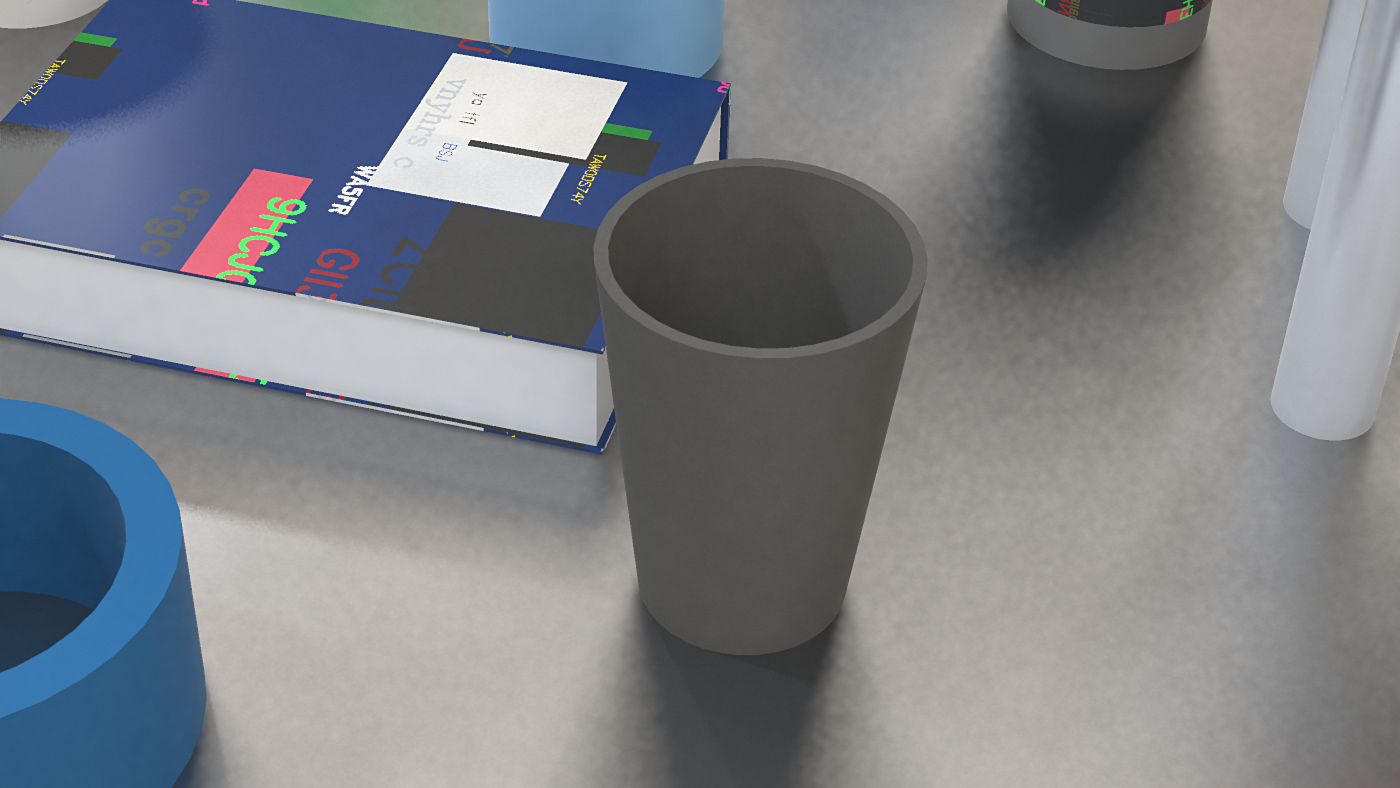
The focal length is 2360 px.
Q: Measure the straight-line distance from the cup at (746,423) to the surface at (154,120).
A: Roughly 23.0 centimetres.
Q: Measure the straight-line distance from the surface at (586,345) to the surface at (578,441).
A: Roughly 3.1 centimetres.
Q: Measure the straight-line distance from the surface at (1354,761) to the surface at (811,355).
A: Roughly 15.5 centimetres.
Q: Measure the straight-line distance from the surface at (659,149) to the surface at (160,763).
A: Roughly 22.0 centimetres.
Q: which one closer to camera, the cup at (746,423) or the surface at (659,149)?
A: The cup at (746,423) is closest.
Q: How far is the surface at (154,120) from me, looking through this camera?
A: Roughly 62.6 centimetres.
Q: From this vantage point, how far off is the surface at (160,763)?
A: The surface at (160,763) sits about 48.6 centimetres away.
